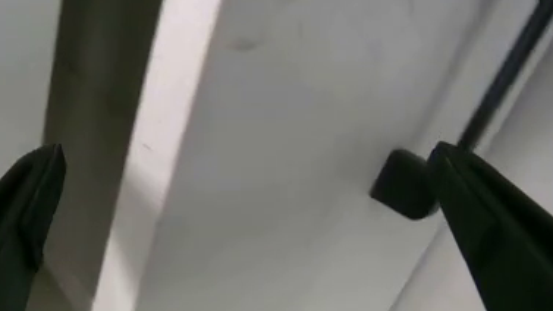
**What's the 3D distance point x=515, y=270 to point x=33, y=115 (inches)? Leave out the unit.**
5.2

**Roughly how far is point x=467, y=233 from point x=2, y=206 in the actual scene (inches)? Leave out the unit.**
4.1

**which is deeper point x=515, y=270 or point x=18, y=85**
point x=18, y=85

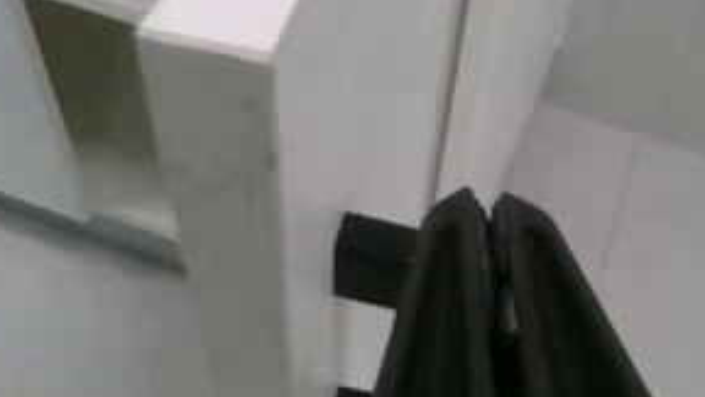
**What's the 3D distance point x=45, y=260 to point x=130, y=180 (inches)? Leave out the unit.**
6.9

**Roughly how far is point x=534, y=158 from point x=265, y=8 in the actual scene (inches)? Leave out the unit.**
41.9

**which is deeper point x=591, y=116 or point x=664, y=204**
point x=591, y=116

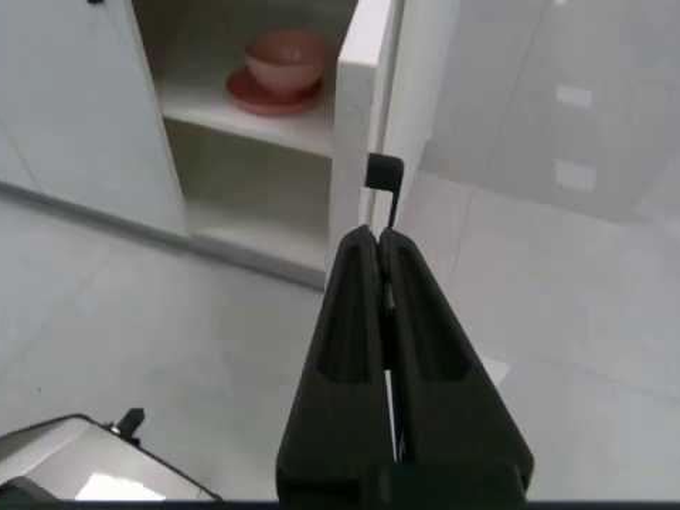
**What's the 3D distance point x=427, y=166 to point x=537, y=376 (inches)? Leave out the unit.**
26.6

**Roughly how far is point x=268, y=303 from point x=497, y=199 in the actual scene (inches)? Leave out the unit.**
26.8

**which is deeper point x=537, y=376 or point x=497, y=199**
point x=497, y=199

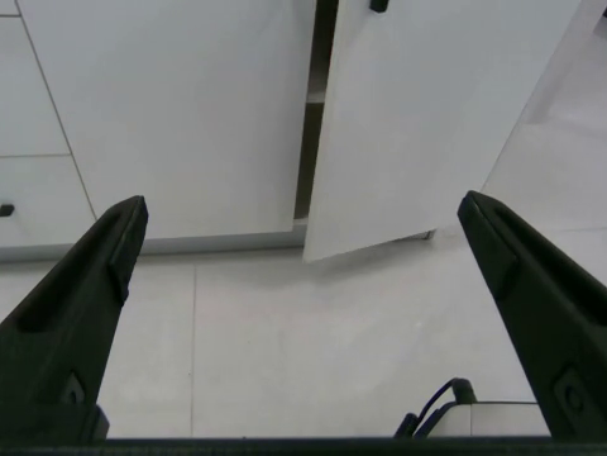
**What's the 3D distance point x=553, y=190 to point x=283, y=246 (inches)? Leave out the unit.**
33.7

**Roughly how far is point x=46, y=223 from point x=515, y=74 in the actual scene (inches)? Leave out the unit.**
33.7

**which is deeper point x=553, y=190 or point x=515, y=74**
point x=553, y=190

